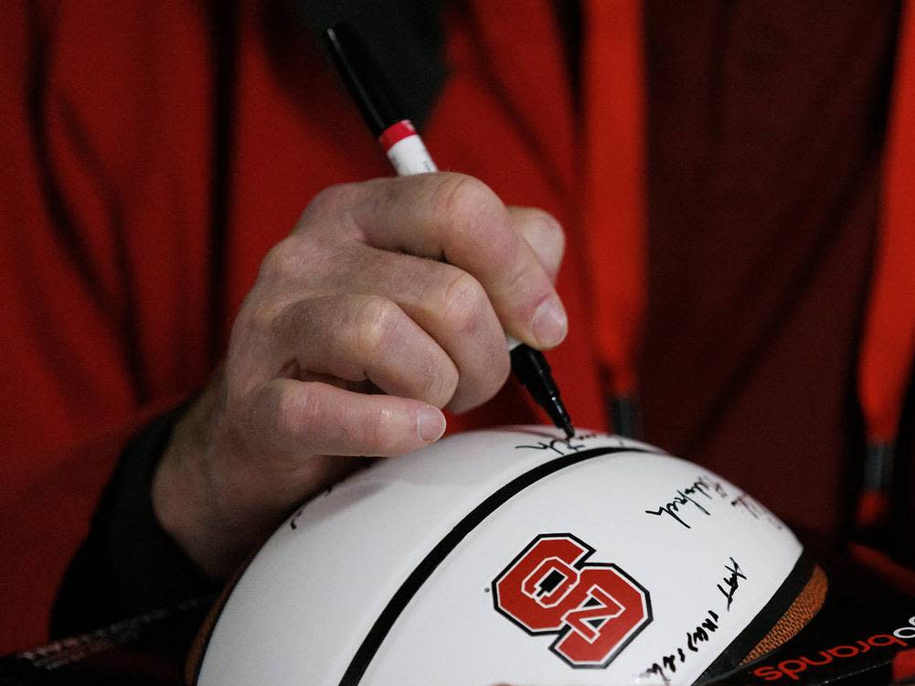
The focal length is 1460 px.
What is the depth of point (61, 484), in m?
0.606
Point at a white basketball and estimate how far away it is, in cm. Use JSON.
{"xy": [496, 583], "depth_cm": 42.3}
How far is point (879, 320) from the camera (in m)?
0.654
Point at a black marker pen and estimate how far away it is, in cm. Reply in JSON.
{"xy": [420, 164], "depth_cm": 51.5}
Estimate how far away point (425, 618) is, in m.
0.420
